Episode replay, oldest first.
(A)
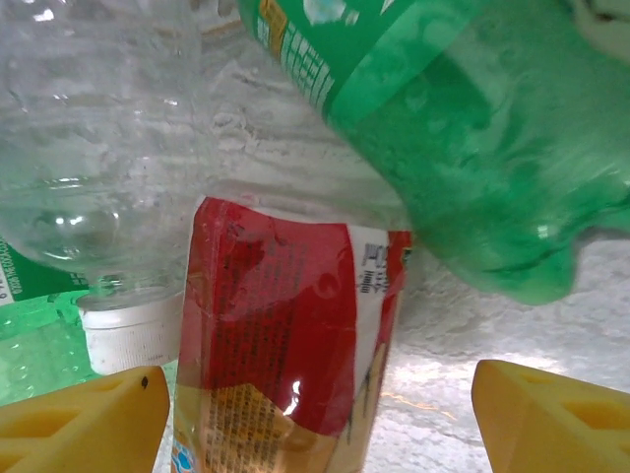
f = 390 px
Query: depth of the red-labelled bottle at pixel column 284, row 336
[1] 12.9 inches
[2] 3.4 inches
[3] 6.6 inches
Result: [2] 3.4 inches
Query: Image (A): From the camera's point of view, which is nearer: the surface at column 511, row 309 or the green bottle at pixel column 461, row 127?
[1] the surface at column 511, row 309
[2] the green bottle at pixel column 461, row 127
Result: [2] the green bottle at pixel column 461, row 127
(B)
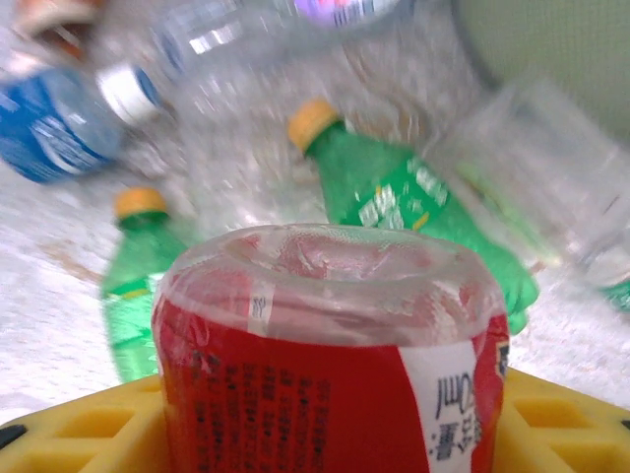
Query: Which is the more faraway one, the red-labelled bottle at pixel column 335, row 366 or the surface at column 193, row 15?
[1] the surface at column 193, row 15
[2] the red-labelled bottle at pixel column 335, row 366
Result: [1] the surface at column 193, row 15
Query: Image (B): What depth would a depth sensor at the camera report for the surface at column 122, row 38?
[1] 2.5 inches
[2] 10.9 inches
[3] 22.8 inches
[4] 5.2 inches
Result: [2] 10.9 inches
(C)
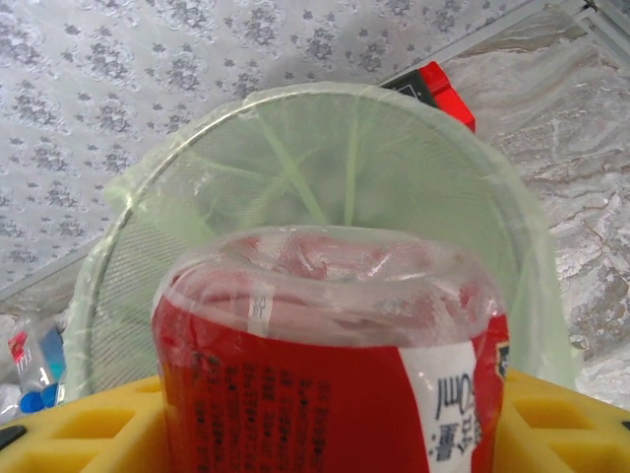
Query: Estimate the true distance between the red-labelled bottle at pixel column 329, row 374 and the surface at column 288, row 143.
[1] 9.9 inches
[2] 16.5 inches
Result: [1] 9.9 inches
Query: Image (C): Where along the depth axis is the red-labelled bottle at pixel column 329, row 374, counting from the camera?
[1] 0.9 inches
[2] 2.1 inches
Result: [2] 2.1 inches
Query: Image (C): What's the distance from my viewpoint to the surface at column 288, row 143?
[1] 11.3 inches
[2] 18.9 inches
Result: [1] 11.3 inches
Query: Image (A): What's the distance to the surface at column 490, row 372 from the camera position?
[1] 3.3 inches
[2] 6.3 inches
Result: [1] 3.3 inches
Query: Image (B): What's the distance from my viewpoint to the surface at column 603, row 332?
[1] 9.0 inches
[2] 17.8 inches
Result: [1] 9.0 inches
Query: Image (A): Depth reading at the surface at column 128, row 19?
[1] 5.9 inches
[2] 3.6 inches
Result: [1] 5.9 inches
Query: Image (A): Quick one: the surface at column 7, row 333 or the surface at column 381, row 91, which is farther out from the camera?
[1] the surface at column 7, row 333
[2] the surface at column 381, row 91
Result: [1] the surface at column 7, row 333
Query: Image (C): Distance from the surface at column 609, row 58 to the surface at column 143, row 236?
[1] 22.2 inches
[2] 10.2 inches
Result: [1] 22.2 inches
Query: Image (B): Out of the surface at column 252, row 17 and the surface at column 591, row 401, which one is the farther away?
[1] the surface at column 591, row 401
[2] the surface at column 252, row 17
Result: [2] the surface at column 252, row 17
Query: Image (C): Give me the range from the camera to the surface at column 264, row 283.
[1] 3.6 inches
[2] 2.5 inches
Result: [2] 2.5 inches
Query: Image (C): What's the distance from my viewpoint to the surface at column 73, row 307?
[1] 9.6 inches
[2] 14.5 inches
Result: [1] 9.6 inches
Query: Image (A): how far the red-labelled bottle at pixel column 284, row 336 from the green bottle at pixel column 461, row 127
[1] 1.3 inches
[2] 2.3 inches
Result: [2] 2.3 inches
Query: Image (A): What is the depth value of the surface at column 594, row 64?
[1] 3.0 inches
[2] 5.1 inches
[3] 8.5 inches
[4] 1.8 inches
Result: [1] 3.0 inches
